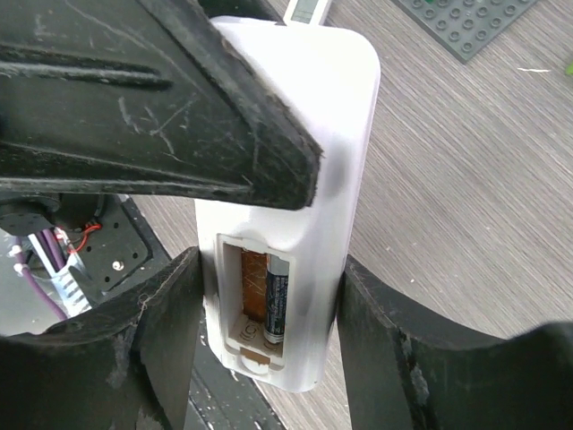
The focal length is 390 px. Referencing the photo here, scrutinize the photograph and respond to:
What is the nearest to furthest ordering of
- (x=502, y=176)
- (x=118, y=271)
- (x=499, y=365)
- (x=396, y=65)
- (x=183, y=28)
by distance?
(x=499, y=365), (x=183, y=28), (x=502, y=176), (x=396, y=65), (x=118, y=271)

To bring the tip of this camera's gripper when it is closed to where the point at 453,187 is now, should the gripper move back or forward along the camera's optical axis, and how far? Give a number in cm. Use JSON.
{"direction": "forward", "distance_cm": 19.8}

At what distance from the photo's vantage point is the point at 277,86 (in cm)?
8.6

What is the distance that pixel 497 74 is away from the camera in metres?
0.35

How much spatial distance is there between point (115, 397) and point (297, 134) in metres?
0.06

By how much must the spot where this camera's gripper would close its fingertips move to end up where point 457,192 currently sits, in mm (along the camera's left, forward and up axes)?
(-158, 196, 38)

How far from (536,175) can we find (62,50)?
366mm

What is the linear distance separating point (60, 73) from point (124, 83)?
12mm

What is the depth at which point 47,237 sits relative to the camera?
0.42 m

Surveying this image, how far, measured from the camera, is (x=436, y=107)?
1.178 ft

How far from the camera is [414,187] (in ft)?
1.16

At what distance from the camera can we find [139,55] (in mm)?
73

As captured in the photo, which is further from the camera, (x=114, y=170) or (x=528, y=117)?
(x=528, y=117)

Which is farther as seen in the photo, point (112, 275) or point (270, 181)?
point (112, 275)

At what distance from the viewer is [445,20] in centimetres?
35.9

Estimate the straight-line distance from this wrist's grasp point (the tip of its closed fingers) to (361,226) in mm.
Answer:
223

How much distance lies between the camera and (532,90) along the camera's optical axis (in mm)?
344

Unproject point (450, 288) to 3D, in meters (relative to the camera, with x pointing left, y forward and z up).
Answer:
(-0.142, 0.337, -0.063)

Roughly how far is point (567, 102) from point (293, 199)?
1.189 feet

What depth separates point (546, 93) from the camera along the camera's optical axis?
0.34 metres

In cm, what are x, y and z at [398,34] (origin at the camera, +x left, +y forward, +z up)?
(-10.8, 37.5, 17.4)

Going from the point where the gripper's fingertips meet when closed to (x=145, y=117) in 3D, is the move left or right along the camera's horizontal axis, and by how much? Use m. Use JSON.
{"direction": "left", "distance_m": 0.022}

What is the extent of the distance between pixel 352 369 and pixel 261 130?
7.7 cm

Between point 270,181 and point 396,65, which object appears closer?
point 270,181

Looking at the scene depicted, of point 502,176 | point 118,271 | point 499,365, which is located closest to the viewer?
point 499,365

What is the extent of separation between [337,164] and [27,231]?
33.7cm

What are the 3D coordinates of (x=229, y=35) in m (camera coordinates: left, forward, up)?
(0.013, 0.089, 0.042)
